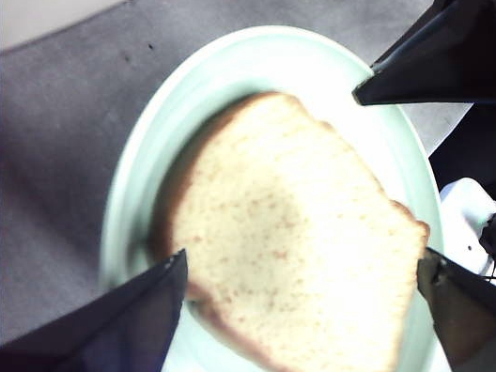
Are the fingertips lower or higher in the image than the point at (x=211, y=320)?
higher
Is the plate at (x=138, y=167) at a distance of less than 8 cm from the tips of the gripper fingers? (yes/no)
yes
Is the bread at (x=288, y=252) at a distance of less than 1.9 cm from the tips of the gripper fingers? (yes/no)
no
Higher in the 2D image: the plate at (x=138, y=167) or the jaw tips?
the plate at (x=138, y=167)
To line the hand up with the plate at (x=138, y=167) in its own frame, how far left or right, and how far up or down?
5.5 cm to the left / 2.5 cm up
